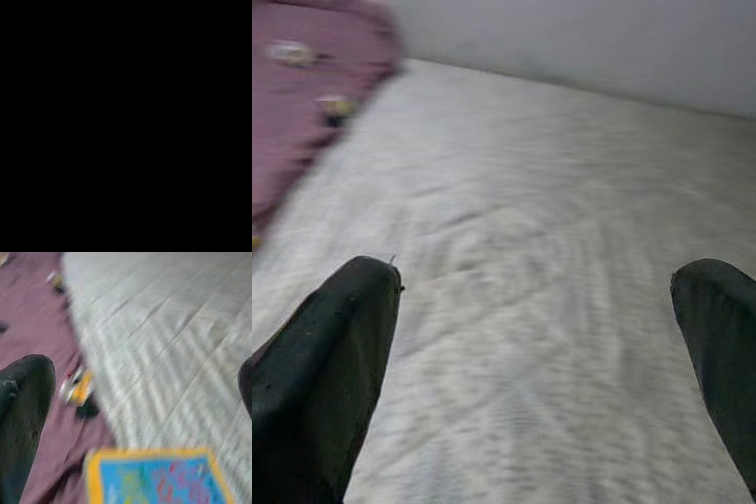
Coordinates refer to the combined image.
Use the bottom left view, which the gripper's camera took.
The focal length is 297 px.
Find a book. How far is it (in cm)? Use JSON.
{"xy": [160, 487], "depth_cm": 36.6}
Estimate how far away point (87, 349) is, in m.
0.647
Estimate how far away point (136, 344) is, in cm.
65.0
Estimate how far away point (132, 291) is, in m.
0.847
